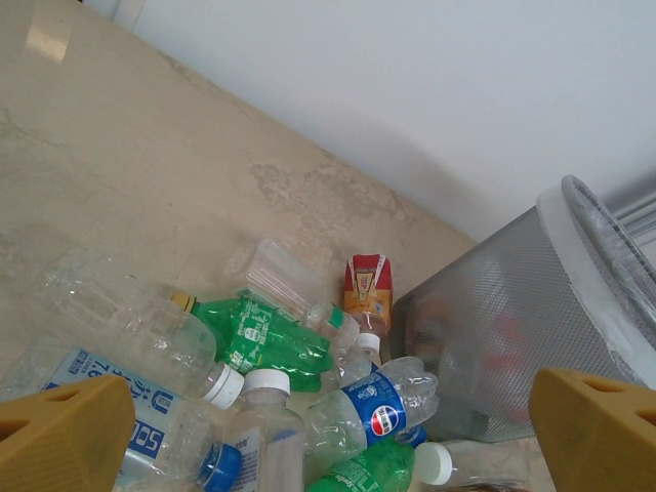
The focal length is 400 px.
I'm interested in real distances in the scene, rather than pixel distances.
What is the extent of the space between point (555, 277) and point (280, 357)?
25.9 cm

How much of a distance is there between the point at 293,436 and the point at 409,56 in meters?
0.548

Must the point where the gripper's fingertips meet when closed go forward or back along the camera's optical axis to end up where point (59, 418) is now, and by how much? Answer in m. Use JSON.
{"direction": "back", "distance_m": 0.021}

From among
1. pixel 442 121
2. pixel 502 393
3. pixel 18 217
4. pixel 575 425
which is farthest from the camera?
pixel 442 121

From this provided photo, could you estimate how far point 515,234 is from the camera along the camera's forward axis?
408 mm

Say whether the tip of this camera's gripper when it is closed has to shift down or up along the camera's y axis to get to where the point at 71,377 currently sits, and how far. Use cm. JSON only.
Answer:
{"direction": "down", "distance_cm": 4.5}

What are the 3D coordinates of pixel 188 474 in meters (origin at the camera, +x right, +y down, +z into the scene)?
(-0.089, 0.151, 0.259)

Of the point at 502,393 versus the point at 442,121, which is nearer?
the point at 502,393

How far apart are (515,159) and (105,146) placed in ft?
2.305

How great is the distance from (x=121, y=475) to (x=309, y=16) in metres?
0.563

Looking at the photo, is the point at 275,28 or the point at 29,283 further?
the point at 275,28

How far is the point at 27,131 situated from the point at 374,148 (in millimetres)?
529

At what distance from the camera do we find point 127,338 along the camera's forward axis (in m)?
0.269

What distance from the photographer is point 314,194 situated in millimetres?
611

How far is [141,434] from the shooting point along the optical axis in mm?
244

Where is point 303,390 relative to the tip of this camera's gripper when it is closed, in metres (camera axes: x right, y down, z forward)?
(-0.019, 0.103, 0.278)

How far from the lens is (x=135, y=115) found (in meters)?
0.456

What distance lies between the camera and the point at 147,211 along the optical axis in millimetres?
398

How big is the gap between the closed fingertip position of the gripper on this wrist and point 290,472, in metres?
0.228

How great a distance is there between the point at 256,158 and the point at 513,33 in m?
0.419

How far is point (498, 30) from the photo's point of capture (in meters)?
0.578

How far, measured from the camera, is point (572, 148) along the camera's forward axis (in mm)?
755

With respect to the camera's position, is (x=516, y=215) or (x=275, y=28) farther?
(x=516, y=215)

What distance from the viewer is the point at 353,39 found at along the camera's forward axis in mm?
580

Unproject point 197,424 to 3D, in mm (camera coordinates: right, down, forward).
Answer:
(-88, 127, 277)

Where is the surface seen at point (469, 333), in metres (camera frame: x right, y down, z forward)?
(0.154, 0.095, 0.420)

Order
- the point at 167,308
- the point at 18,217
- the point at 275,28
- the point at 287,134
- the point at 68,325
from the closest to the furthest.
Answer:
1. the point at 68,325
2. the point at 167,308
3. the point at 18,217
4. the point at 275,28
5. the point at 287,134
